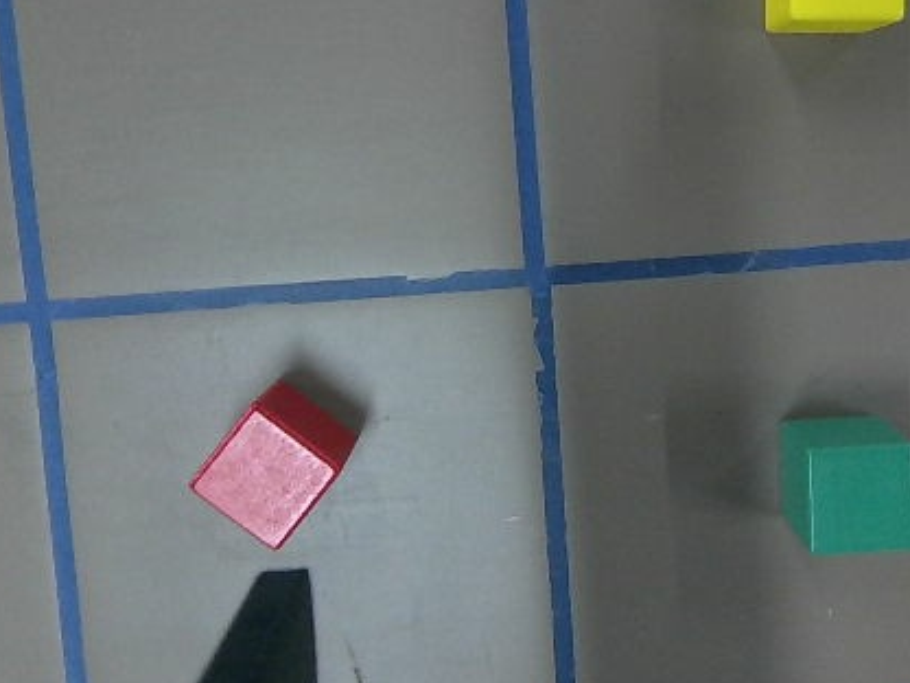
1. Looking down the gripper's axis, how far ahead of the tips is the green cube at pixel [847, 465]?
29.9cm
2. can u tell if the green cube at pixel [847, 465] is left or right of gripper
right
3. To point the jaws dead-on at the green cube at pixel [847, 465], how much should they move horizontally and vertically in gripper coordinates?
13.1cm to the right, then 8.7cm down
